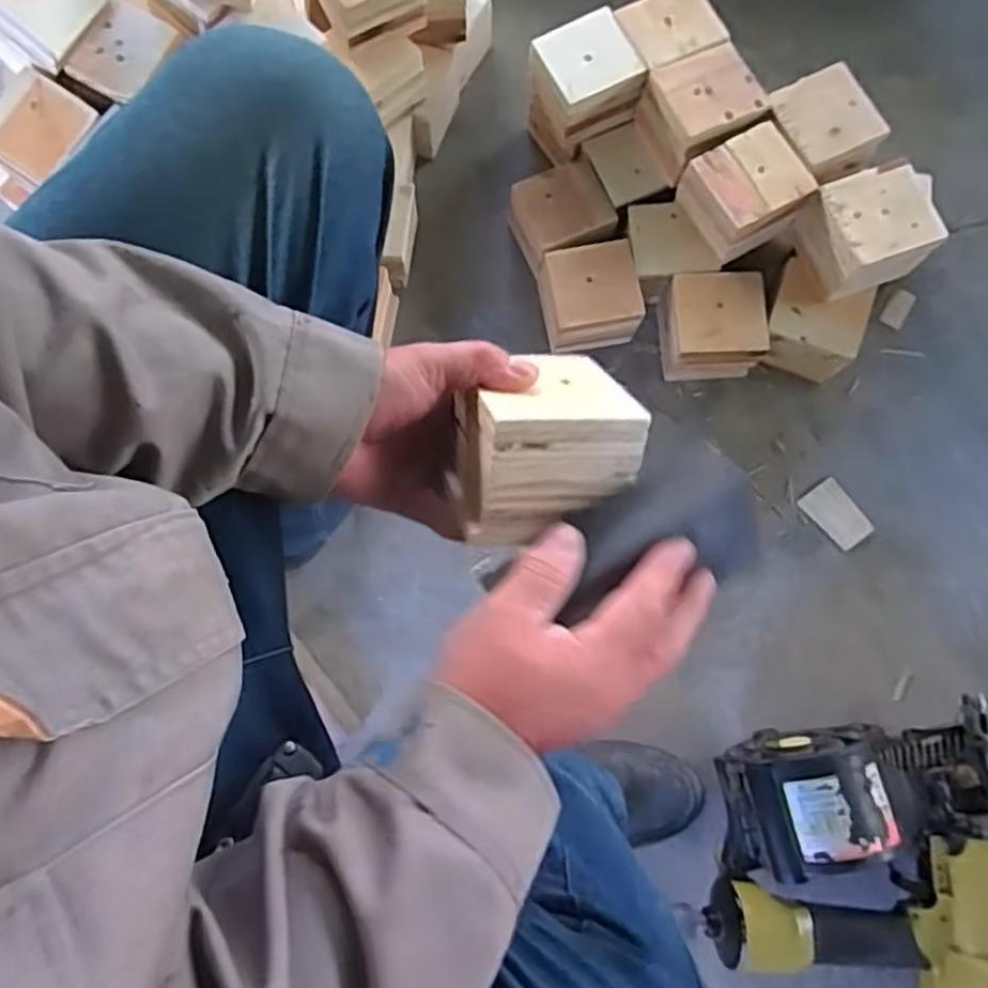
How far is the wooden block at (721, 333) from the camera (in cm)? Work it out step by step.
Opposite edges: (658, 327), (768, 327)
Real size ≈ 12.3 cm
Size in pixels = 768 − 658 = 110 px
Focal length ≈ 750 px
Depth = focal length × real size / size in pixels = 750 × 12.3 / 110 = 83.9 cm
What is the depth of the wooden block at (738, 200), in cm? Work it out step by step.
Opposite edges: (693, 225), (796, 152)
Real size ≈ 13.2 cm
Size in pixels = √((796 − 693)² + (225 − 152)²) = 126 px
Depth = focal length × real size / size in pixels = 750 × 13.2 / 126 = 78.6 cm
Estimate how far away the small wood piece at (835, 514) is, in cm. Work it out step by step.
Opposite edges: (811, 488), (859, 546)
Real size ≈ 8.2 cm
Size in pixels = √((859 − 811)² + (546 − 488)²) = 75 px
Depth = focal length × real size / size in pixels = 750 × 8.2 / 75 = 82.0 cm
